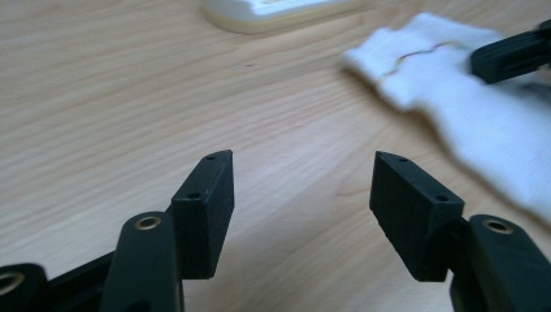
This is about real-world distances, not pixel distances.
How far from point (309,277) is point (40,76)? About 183 mm.
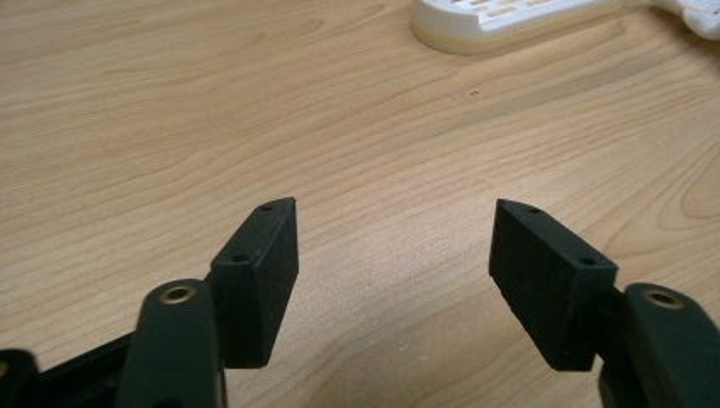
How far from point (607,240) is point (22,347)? About 223 mm.
